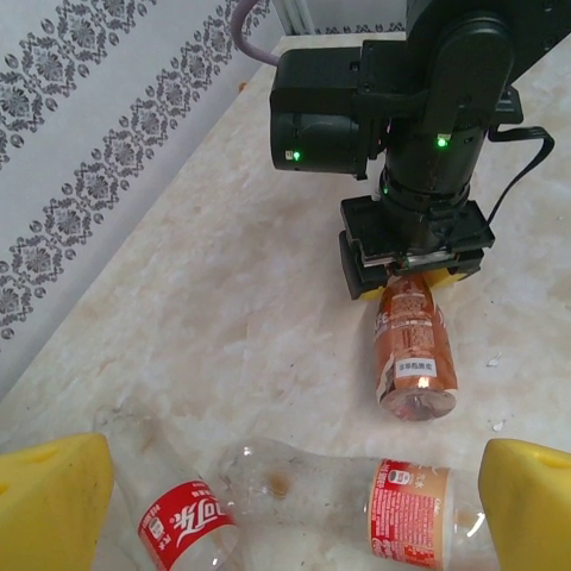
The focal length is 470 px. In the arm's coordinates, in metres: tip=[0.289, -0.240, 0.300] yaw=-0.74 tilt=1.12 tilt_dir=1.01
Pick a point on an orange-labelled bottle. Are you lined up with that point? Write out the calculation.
Orange-labelled bottle: at (407, 512)
Spot straight below the gripper: below the image
Error right in the image ≈ -0.009 m
Error up in the image ≈ 0.032 m
Image right, in the arm's axes = (cos(yaw), sin(yaw)) = (cos(-0.74), sin(-0.74)) = (0.738, -0.674)
Image up, in the arm's axes = (-sin(yaw), cos(yaw)) = (0.674, 0.738)
Move = error right × image right + error up × image up = -0.009 × (0.738, -0.674) + 0.032 × (0.674, 0.738) = (0.015, 0.030) m
Target = tip + move = (0.289, -0.240) + (0.015, 0.030) = (0.304, -0.210) m
Length of the move = √(0.015² + 0.030²) = 0.034 m
Lined up (within 0.02 m)? 0.034 ≥ 0.02, so no
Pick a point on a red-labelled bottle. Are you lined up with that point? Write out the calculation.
Red-labelled bottle: at (187, 522)
Spot straight below the gripper: below the image
Error right in the image ≈ -0.165 m
Error up in the image ≈ 0.034 m
Image right, in the arm's axes = (cos(yaw), sin(yaw)) = (cos(-0.74), sin(-0.74)) = (0.738, -0.674)
Image up, in the arm's axes = (-sin(yaw), cos(yaw)) = (0.674, 0.738)
Move = error right × image right + error up × image up = -0.165 × (0.738, -0.674) + 0.034 × (0.674, 0.738) = (-0.099, 0.136) m
Target = tip + move = (0.289, -0.240) + (-0.099, 0.136) = (0.190, -0.104) m
Length of the move = √((-0.099)² + 0.136²) = 0.168 m
Lined up (within 0.02 m)? 0.168 ≥ 0.02, so no
